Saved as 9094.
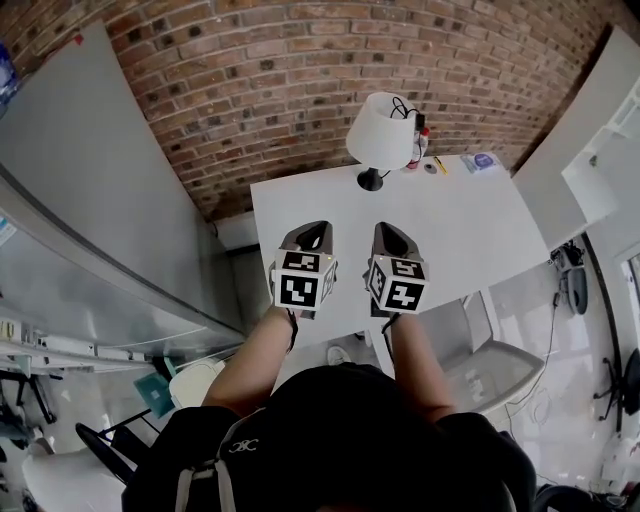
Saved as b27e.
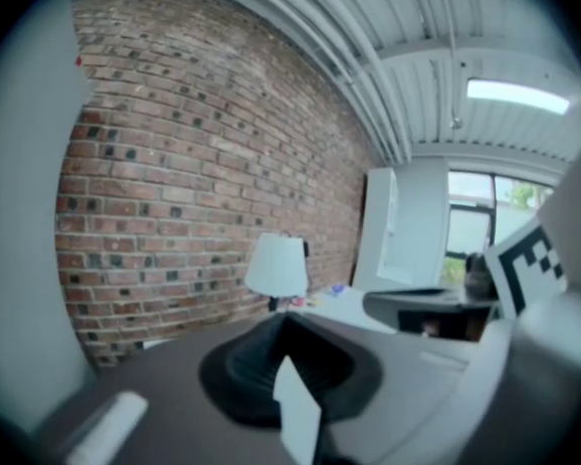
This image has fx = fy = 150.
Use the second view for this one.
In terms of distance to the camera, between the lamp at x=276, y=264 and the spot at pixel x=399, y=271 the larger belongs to the spot at pixel x=399, y=271.
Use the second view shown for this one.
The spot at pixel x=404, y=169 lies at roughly 214 cm from the camera.
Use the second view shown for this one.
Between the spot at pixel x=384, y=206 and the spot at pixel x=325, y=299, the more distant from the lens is the spot at pixel x=384, y=206.
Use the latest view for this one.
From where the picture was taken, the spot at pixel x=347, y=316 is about 67 cm away.
